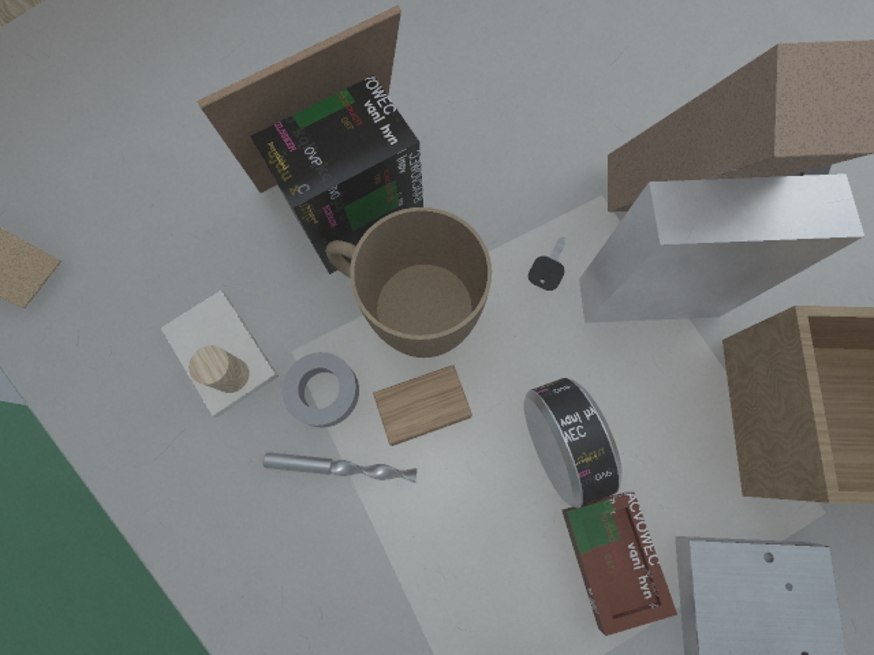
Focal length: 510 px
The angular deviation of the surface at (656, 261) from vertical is 0°.
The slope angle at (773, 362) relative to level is 90°.
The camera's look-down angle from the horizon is 74°.
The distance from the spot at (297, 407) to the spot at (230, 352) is 7.6 cm.
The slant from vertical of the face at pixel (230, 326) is 90°.
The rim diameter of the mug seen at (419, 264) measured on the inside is 9.1 cm.
